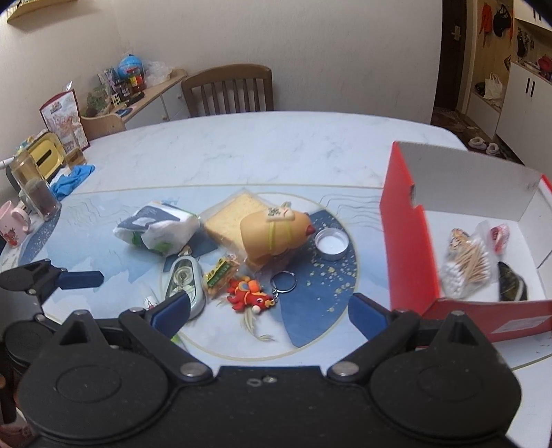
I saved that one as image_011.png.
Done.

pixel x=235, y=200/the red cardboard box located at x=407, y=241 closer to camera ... red cardboard box located at x=407, y=241
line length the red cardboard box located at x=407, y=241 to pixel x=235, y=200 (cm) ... 23.3
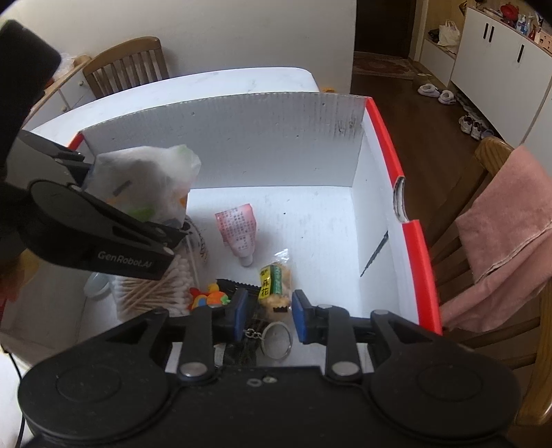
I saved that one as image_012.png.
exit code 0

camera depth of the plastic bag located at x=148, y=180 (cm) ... 15.1
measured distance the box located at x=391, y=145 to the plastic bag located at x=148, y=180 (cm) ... 15.4
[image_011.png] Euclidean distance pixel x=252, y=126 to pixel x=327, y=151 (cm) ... 21.0
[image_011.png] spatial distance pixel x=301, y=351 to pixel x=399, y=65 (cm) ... 132.0
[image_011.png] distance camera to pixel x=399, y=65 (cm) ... 93.5
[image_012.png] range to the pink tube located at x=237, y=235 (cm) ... 19.7
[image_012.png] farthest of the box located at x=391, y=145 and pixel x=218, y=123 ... pixel x=218, y=123
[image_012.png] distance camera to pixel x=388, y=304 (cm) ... 13.2
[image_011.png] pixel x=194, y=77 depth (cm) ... 104.2
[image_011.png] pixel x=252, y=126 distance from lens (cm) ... 56.6
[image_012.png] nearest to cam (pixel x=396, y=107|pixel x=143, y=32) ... pixel x=143, y=32
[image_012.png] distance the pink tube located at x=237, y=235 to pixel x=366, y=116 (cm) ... 13.6
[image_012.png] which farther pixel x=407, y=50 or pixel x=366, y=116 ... pixel x=407, y=50
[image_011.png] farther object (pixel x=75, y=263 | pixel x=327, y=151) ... pixel x=327, y=151
